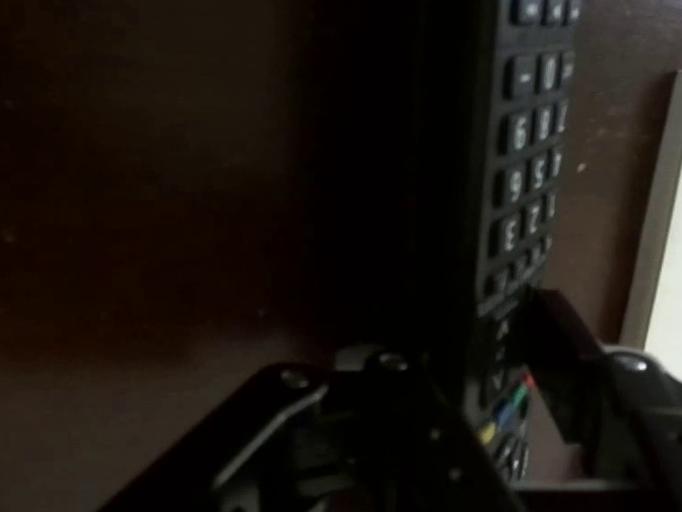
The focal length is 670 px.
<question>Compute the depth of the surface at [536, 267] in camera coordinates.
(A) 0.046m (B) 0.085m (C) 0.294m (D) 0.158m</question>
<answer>D</answer>
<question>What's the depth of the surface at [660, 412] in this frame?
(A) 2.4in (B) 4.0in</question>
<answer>B</answer>
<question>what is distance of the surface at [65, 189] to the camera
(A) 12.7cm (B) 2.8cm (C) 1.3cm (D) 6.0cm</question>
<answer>A</answer>
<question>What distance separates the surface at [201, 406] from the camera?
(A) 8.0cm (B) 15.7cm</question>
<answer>B</answer>
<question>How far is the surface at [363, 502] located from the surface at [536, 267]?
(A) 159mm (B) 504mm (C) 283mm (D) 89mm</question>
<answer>D</answer>
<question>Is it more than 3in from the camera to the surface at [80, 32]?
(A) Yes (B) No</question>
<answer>A</answer>
